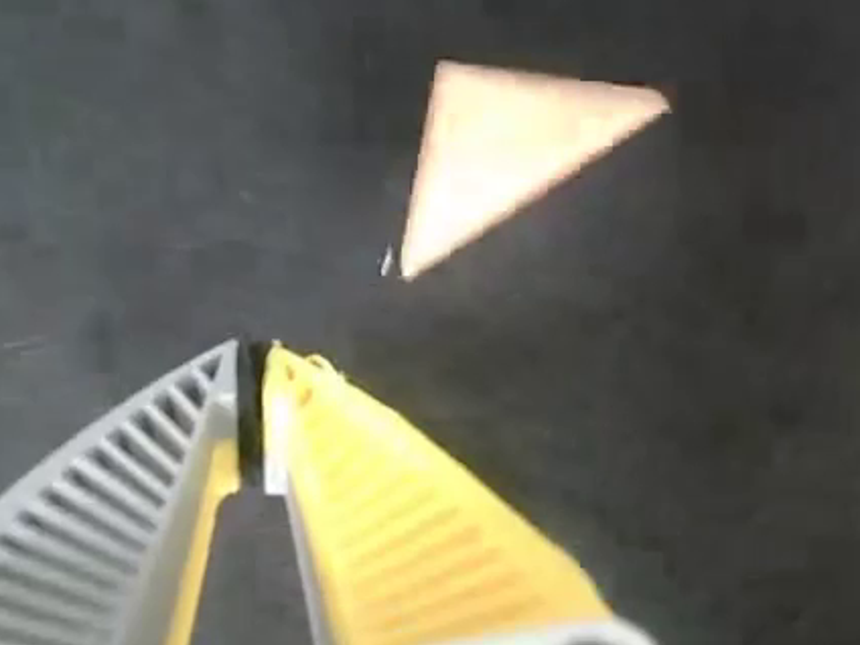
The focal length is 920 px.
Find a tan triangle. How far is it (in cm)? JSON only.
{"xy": [514, 153], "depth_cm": 14.4}
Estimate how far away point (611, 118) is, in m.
0.142
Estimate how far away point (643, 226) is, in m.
0.149
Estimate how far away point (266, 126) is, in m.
0.141
